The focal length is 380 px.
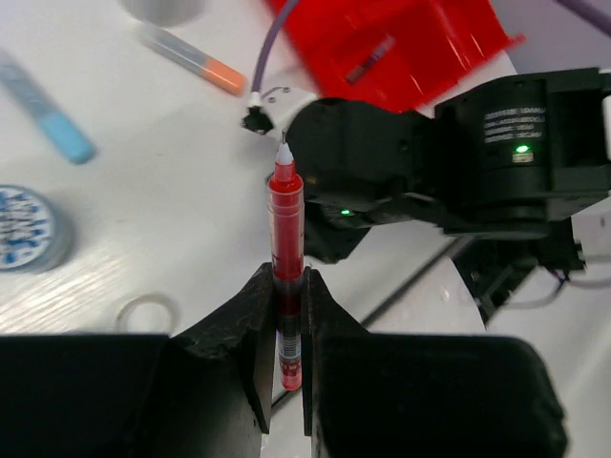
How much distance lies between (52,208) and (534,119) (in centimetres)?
32.4

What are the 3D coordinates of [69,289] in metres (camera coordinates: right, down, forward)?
(-0.213, 0.051, 0.334)

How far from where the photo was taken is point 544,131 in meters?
0.18

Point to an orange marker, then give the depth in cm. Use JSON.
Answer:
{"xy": [192, 59], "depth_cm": 39.6}

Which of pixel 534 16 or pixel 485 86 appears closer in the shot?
pixel 485 86

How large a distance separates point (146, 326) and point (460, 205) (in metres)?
0.30

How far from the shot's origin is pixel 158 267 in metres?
0.37

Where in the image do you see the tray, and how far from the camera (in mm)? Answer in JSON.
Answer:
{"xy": [401, 49], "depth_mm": 528}

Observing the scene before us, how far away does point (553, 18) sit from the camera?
60.9cm

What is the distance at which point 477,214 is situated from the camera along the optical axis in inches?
8.18

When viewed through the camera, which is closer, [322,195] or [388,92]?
[322,195]

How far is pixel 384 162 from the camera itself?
0.20 meters

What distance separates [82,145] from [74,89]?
2.50 inches

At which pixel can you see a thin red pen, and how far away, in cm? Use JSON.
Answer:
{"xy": [284, 219], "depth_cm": 10.5}

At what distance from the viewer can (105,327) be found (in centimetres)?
34.2

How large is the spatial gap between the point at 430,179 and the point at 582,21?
600 mm

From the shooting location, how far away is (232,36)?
0.43m

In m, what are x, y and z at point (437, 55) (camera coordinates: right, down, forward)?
(0.176, -0.235, 0.494)

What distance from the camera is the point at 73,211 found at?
1.125ft

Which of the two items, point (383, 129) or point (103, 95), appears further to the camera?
point (103, 95)
